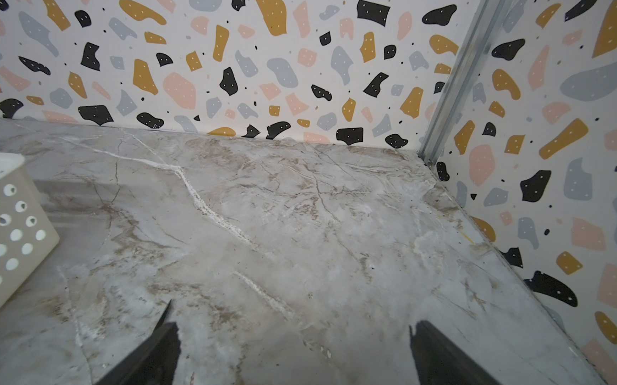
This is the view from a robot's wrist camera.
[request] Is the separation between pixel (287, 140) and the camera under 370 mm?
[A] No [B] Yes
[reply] [A] No
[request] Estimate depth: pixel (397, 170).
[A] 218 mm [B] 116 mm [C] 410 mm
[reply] [C] 410 mm
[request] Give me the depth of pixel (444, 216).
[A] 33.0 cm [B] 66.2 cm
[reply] [A] 33.0 cm
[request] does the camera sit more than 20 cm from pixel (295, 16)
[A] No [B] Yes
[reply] [B] Yes
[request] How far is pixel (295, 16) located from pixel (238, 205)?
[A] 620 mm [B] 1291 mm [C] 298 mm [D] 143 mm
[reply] [C] 298 mm
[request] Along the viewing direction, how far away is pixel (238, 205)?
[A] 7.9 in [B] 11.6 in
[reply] [B] 11.6 in
